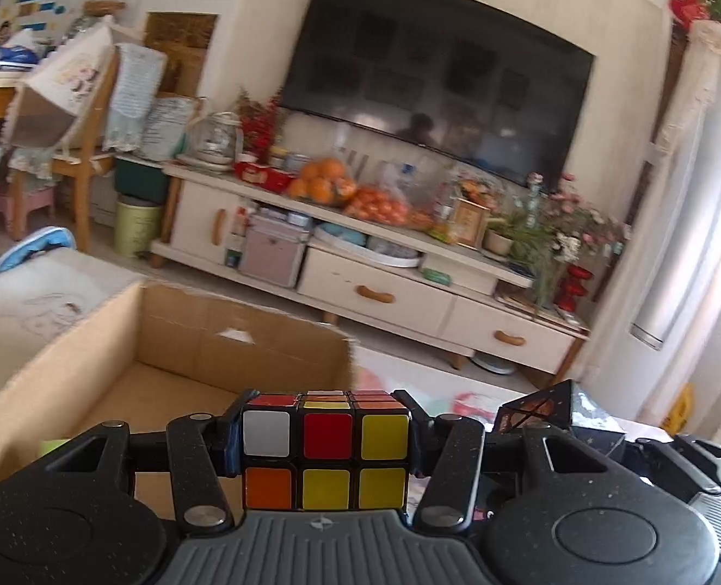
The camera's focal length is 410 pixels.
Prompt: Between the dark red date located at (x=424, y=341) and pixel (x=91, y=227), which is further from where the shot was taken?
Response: Can't see any dark red date.

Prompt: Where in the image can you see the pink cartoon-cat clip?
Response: Pink cartoon-cat clip not found.

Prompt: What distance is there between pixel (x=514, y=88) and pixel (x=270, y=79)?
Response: 0.97 meters.

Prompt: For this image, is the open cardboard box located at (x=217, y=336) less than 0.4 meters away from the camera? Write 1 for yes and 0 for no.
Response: 1

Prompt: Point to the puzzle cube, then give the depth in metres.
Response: (x=326, y=454), 0.10 meters

